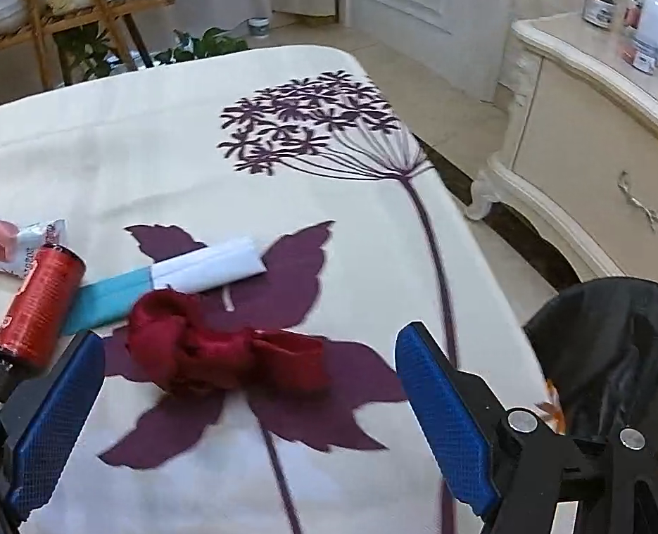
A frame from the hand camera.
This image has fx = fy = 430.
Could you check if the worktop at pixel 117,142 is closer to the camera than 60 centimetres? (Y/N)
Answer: Y
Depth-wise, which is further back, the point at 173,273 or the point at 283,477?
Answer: the point at 173,273
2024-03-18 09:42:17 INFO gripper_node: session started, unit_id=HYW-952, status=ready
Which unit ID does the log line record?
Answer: The log line records the unit ID HYW-952.
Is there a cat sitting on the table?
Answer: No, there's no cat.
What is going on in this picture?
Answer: A gripper with blue pads reaches over a table with a white, purple-patterned cloth, where a bundle of dark red fabric, a red cylinder and a blue-and-white strip are lying.
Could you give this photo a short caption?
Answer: A blue-padded gripper hovers over a cluttered tabletop with a purple plant print.
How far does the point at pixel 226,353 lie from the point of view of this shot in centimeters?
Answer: approx. 13.5 centimetres
